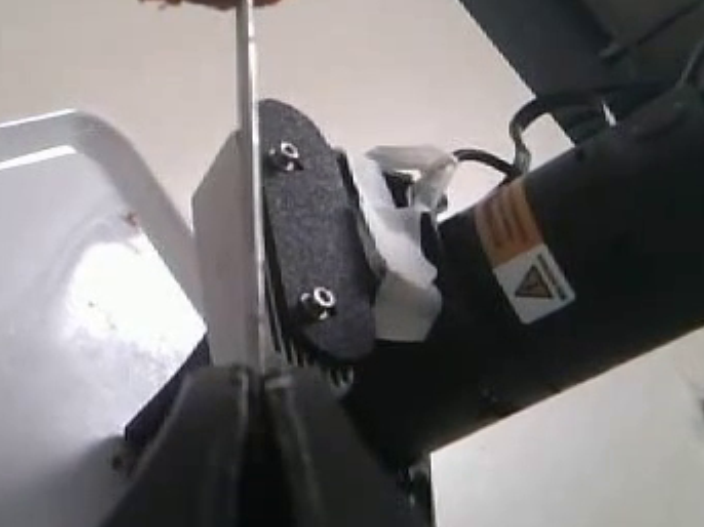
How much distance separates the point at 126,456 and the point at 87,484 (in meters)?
0.020

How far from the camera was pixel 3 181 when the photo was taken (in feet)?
1.209

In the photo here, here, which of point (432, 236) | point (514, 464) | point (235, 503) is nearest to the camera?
point (235, 503)

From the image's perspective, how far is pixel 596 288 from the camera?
23.5cm

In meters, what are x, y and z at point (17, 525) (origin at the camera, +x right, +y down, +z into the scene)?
(-0.100, 0.078, 0.303)

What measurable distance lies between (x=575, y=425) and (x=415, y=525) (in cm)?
55.0

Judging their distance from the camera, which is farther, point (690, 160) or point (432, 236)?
point (432, 236)

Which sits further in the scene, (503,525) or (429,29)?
(429,29)

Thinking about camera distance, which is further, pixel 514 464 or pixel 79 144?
pixel 514 464

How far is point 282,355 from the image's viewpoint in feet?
0.697

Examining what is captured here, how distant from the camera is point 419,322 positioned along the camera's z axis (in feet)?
0.796

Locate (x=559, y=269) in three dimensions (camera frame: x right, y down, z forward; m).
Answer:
(0.047, 0.001, 0.237)

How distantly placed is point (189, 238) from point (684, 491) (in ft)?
1.323

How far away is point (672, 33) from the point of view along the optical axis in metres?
3.445

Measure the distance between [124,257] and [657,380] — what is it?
468 mm

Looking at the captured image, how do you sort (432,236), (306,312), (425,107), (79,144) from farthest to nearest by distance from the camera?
(425,107)
(79,144)
(432,236)
(306,312)

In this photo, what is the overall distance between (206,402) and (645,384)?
659 millimetres

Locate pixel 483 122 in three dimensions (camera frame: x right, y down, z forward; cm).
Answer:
(10.0, -10.9, 78.0)

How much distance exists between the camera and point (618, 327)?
23.8cm

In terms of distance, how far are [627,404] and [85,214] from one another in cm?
41.9

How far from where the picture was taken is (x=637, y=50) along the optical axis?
3506mm

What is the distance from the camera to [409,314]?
240mm

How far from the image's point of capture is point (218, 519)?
84mm
